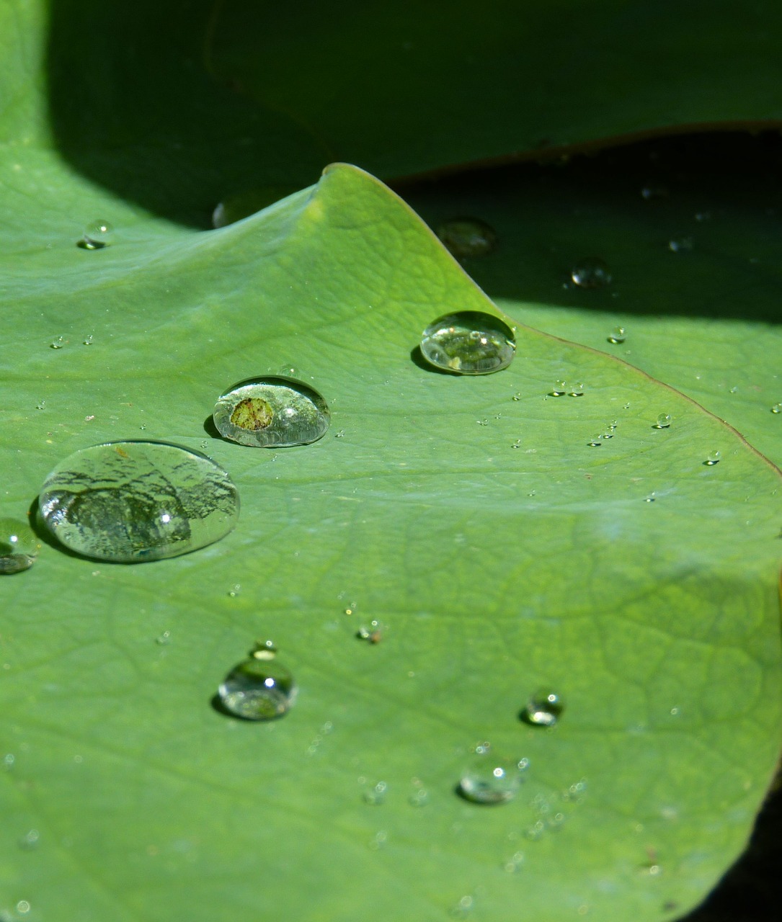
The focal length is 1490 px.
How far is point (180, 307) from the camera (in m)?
0.134
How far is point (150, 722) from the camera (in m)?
0.098
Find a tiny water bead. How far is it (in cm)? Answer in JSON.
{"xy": [138, 501], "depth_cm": 11.1}
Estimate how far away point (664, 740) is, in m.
0.099
